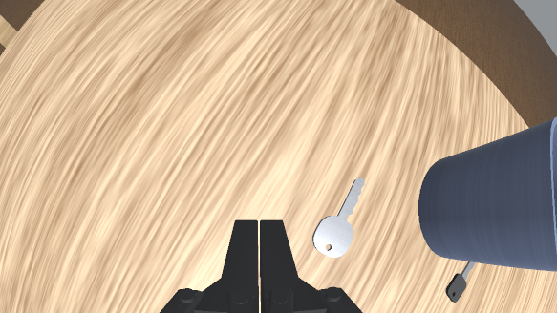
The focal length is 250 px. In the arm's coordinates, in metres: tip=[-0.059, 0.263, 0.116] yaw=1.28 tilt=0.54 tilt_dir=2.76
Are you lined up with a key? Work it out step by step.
Key: pixel (337, 226)
Spot straight below the gripper: (255, 235)
Offset right in the image ≈ 0.049 m
Offset up in the image ≈ 0.003 m
Image right, in the arm's axes = (cos(yaw), sin(yaw)) = (cos(1.28), sin(1.28)) = (0.287, 0.958)
Image up, in the arm's axes = (-sin(yaw), cos(yaw)) = (-0.958, 0.287)
Move = offset right × image right + offset up × image up = 0.049 × (0.287, 0.958) + 0.003 × (-0.958, 0.287) = (0.011, 0.048) m
Target = tip + move = (-0.059, 0.263) + (0.011, 0.048) = (-0.048, 0.311) m
Distance to move = √(0.011² + 0.048²) = 0.049 m
Lined up (within 0.02 m)? 0.049 ≥ 0.02, so no
